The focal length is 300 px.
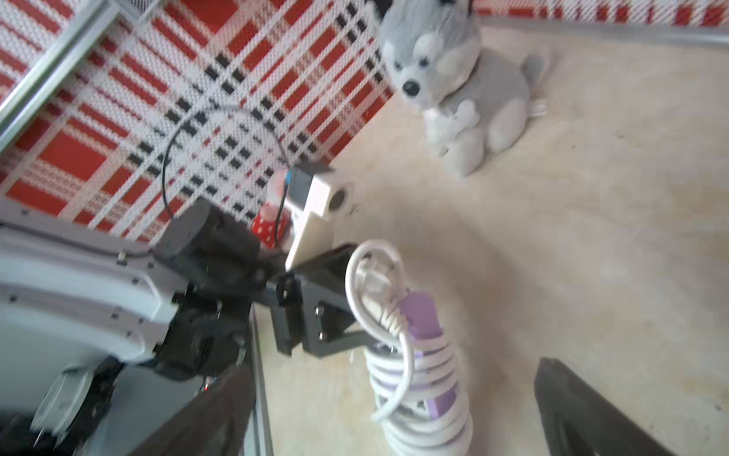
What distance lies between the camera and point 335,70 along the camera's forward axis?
0.672 m

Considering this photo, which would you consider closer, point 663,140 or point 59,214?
point 663,140

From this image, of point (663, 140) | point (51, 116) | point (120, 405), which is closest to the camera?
point (663, 140)

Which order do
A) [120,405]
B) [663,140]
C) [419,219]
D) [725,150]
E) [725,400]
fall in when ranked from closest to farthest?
[725,400] < [725,150] < [663,140] < [419,219] < [120,405]

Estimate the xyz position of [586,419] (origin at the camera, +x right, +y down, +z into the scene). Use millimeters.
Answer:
(55, 44, 69)

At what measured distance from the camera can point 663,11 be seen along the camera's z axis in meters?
0.363

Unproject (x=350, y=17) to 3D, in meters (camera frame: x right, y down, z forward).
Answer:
(-0.027, -0.419, 0.629)

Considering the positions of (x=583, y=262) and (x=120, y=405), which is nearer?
(x=583, y=262)

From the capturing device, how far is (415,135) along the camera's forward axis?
1.832 ft

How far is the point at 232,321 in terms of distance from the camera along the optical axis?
0.340 meters

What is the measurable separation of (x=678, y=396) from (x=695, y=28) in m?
0.425

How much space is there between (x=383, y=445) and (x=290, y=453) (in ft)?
0.471

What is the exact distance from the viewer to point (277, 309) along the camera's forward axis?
0.817ft

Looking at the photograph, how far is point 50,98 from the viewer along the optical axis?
21.12 inches

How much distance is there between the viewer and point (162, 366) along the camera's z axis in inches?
17.28

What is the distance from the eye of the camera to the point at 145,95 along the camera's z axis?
578 millimetres

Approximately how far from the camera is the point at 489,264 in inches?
13.60

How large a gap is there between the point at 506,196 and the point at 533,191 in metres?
0.033

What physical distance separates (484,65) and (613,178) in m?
0.190

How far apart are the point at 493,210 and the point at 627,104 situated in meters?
0.194

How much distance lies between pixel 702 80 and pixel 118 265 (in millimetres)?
632

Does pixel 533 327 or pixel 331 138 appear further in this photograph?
pixel 331 138

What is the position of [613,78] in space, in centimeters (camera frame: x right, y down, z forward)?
(32.6, -18.2, 35.4)
